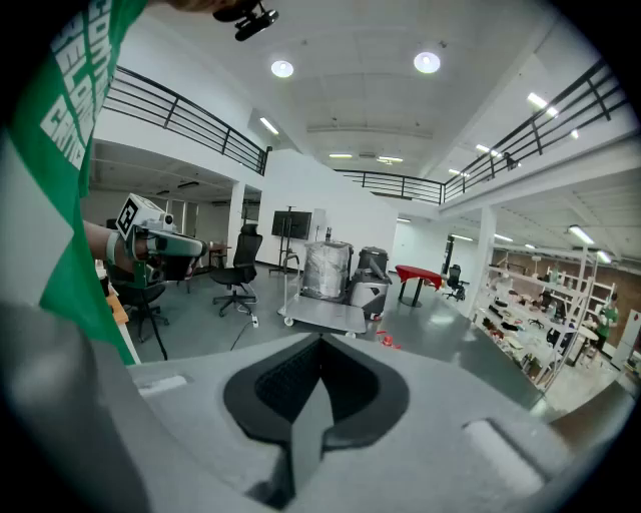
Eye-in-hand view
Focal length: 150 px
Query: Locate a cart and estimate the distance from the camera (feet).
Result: (324, 315), 6 feet
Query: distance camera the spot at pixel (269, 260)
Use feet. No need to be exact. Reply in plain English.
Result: Its depth is about 15 feet.
